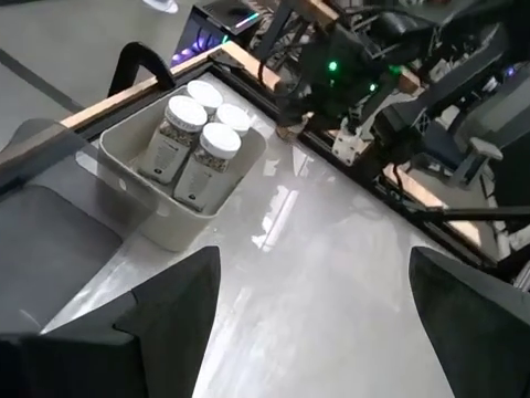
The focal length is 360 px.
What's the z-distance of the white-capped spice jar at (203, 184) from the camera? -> Approximately 43.4 centimeters
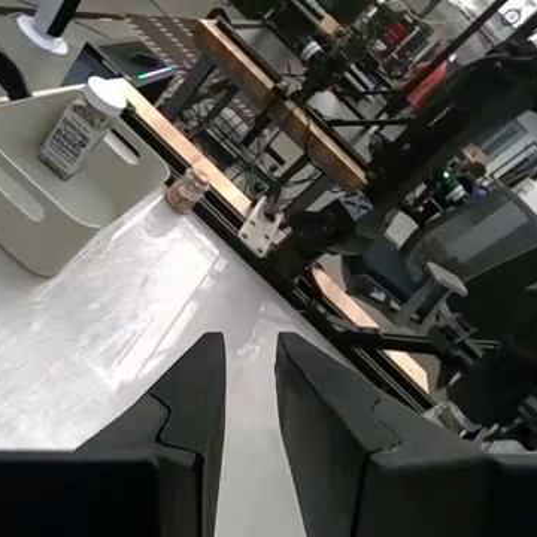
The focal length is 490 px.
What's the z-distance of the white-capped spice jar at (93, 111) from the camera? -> Approximately 49.3 centimeters
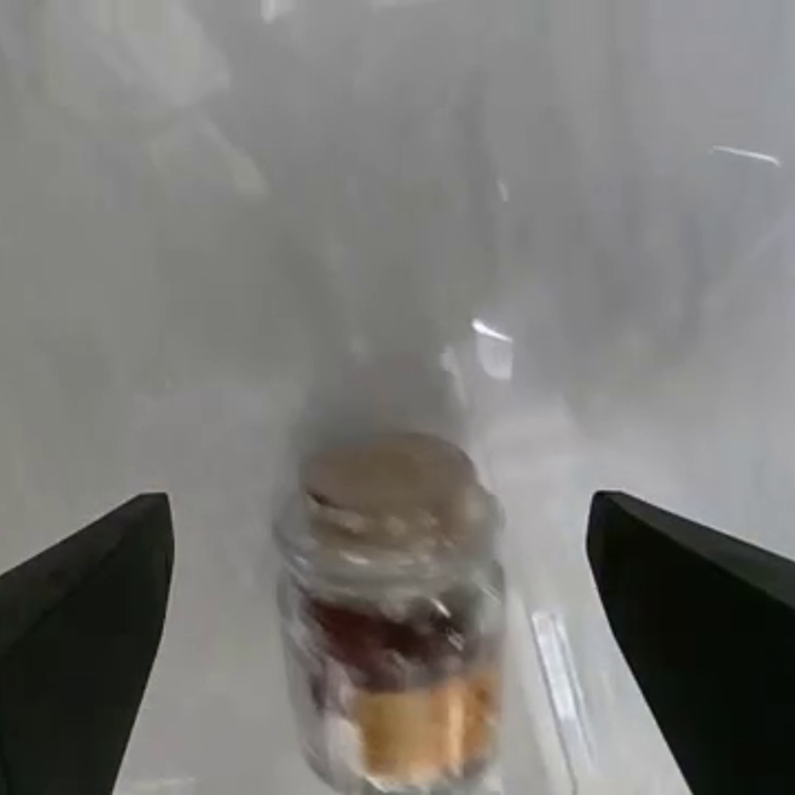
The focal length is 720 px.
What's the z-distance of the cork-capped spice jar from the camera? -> Approximately 12.9 centimeters
